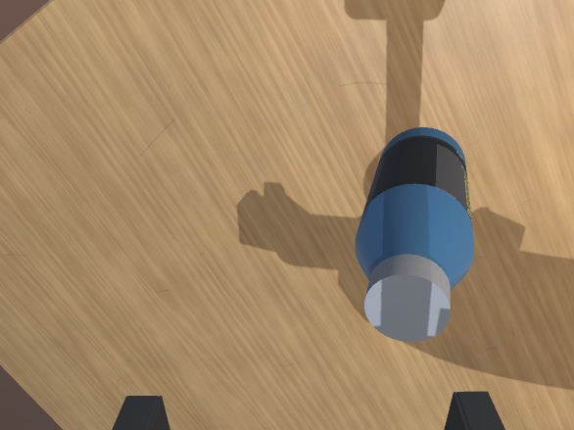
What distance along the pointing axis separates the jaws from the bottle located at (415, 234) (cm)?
7

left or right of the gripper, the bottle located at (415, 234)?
right

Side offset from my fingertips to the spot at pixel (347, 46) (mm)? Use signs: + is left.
-23

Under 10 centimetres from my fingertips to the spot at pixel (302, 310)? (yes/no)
No

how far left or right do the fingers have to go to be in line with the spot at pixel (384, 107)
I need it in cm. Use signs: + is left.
-4

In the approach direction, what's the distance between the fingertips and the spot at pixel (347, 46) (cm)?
19

